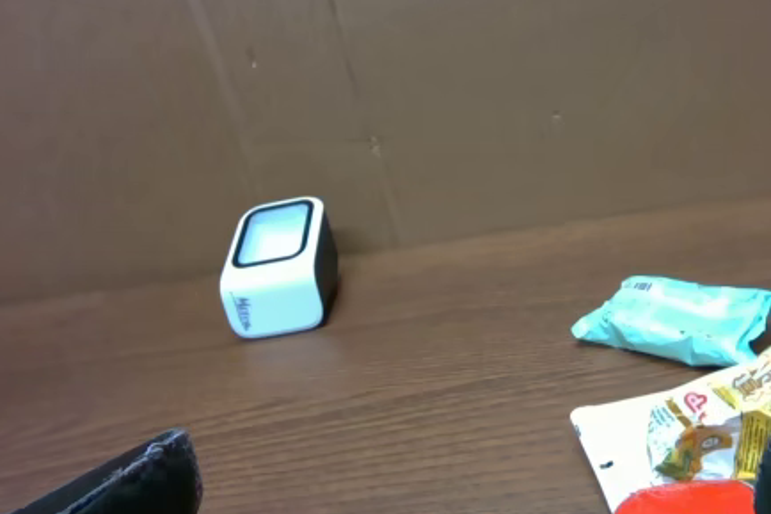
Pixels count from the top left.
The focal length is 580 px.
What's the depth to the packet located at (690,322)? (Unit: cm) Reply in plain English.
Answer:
Looking through the camera, the packet located at (690,322) is about 38.8 centimeters away.
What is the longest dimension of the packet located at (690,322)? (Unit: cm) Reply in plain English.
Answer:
Lengthwise, the packet located at (690,322) comes in at around 11.2 centimeters.
